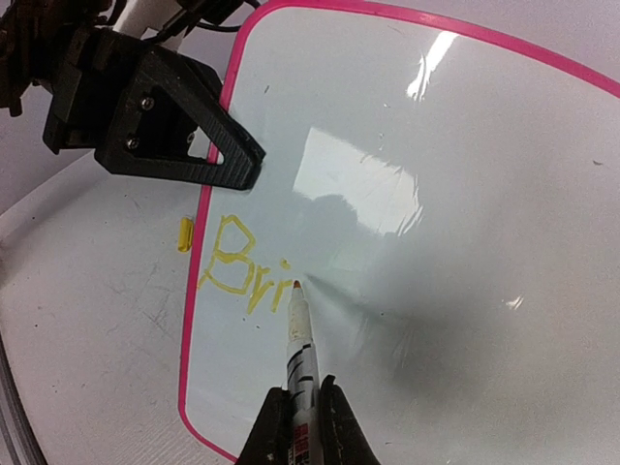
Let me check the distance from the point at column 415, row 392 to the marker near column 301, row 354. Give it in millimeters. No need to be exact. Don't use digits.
seventy-one millimetres
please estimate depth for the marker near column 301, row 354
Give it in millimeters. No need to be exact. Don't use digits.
one hundred millimetres
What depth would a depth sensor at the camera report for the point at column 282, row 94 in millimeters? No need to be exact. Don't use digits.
one hundred thirty-four millimetres
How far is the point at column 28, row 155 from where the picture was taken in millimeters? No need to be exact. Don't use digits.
four hundred sixteen millimetres
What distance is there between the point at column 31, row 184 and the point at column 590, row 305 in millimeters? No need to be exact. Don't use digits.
six hundred ninety-two millimetres
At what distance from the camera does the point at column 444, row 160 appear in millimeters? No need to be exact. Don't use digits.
one hundred fifteen millimetres
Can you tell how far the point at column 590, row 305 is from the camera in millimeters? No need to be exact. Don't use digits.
ninety-eight millimetres
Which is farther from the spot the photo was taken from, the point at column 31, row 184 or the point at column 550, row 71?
the point at column 31, row 184
